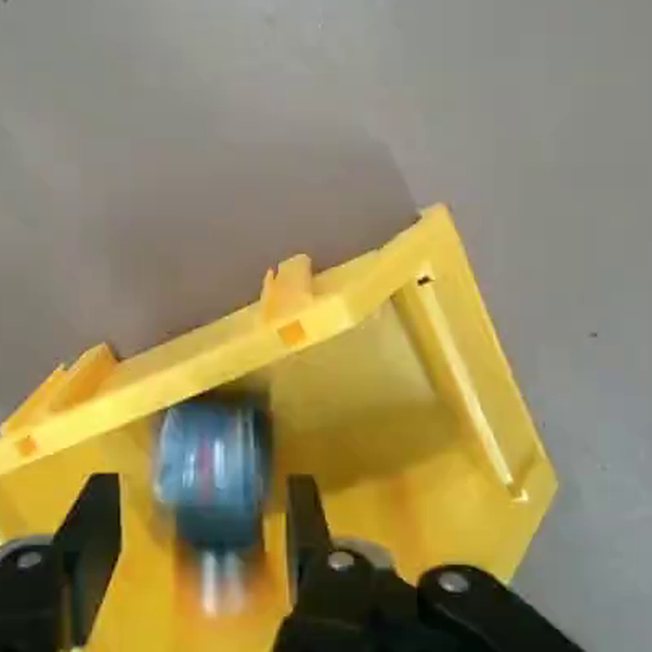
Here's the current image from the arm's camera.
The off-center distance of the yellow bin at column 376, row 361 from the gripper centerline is 6.1 cm to the right.
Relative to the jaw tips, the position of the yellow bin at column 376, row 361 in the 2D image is higher.
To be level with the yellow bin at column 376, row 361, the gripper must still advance 9.2 cm.
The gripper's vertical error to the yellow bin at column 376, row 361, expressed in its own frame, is 1.6 cm up.
